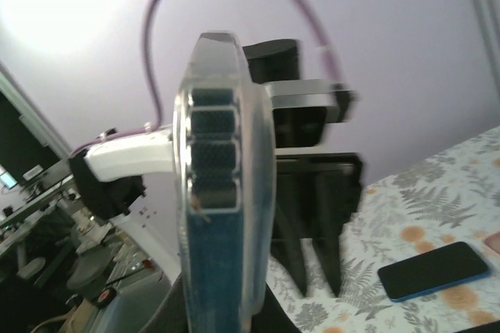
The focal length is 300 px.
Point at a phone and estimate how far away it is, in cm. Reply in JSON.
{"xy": [448, 266], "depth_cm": 46.9}
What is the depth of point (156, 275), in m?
0.96
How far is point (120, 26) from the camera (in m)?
0.69
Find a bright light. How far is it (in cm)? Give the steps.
Pixel: (55, 26)
Edge pixels: (6, 26), (105, 26)
Apparent size = 105 - 6 = 99 px
True size ≈ 24.1 cm
Depth = focal length · true size / apparent size = 300 · 24.1 / 99 = 73.0 cm
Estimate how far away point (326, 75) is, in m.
0.71
